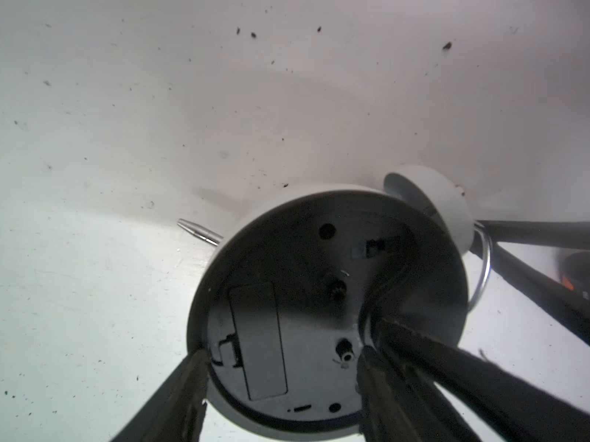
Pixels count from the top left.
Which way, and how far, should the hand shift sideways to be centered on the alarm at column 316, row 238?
right: 0.012 m

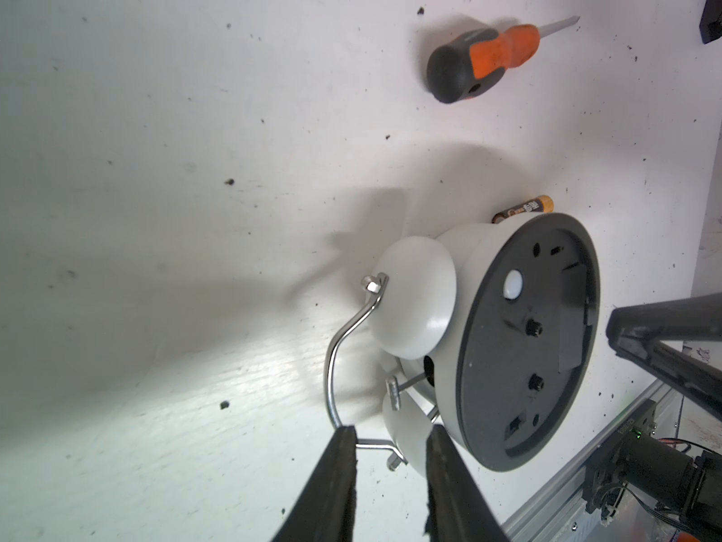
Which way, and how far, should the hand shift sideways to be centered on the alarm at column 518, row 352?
right: 0.058 m

